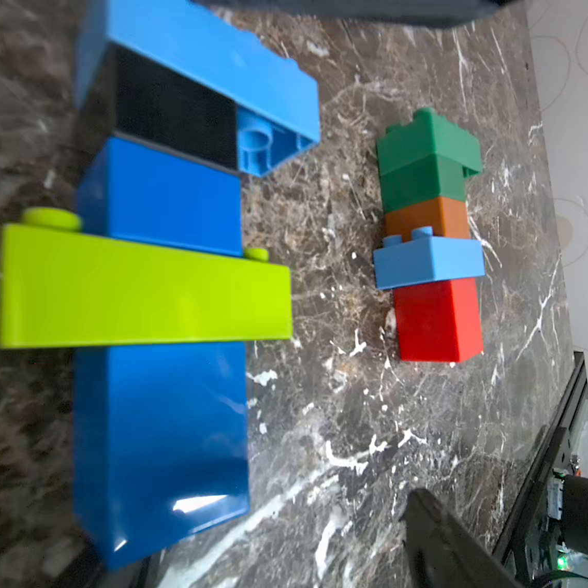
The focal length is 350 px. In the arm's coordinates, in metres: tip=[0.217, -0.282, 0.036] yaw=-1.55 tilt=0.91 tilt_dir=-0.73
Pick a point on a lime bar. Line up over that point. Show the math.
Lime bar: at (143, 290)
Where the gripper would land: (224, 482)
Error right in the picture ≈ -0.042 m
Error up in the picture ≈ 0.050 m
Picture right, in the arm's axes = (cos(yaw), sin(yaw)) = (cos(-1.55), sin(-1.55)) = (0.021, -1.000)
Picture up, in the arm's axes = (-sin(yaw), cos(yaw)) = (1.000, 0.021)
Move = error right * picture right + error up * picture up = -0.042 * (0.021, -1.000) + 0.050 * (1.000, 0.021) = (0.049, 0.043) m
New position = tip + move = (0.217, -0.282) + (0.049, 0.043) = (0.266, -0.239) m
Length of the move = sqrt(0.049^2 + 0.043^2) = 0.065 m
Lined up already (within 0.02 m)? 0.065 >= 0.02, so no
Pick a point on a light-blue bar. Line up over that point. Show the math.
Light-blue bar: at (202, 58)
Where the gripper would land: (224, 482)
Error right in the picture ≈ -0.032 m
Error up in the picture ≈ 0.104 m
Picture right, in the arm's axes = (cos(yaw), sin(yaw)) = (cos(-1.55), sin(-1.55)) = (0.021, -1.000)
Picture up, in the arm's axes = (-sin(yaw), cos(yaw)) = (1.000, 0.021)
Move = error right * picture right + error up * picture up = -0.032 * (0.021, -1.000) + 0.104 * (1.000, 0.021) = (0.103, 0.034) m
New position = tip + move = (0.217, -0.282) + (0.103, 0.034) = (0.320, -0.248) m
Length of the move = sqrt(0.103^2 + 0.034^2) = 0.108 m
Lined up already (within 0.02 m)? 0.108 >= 0.02, so no
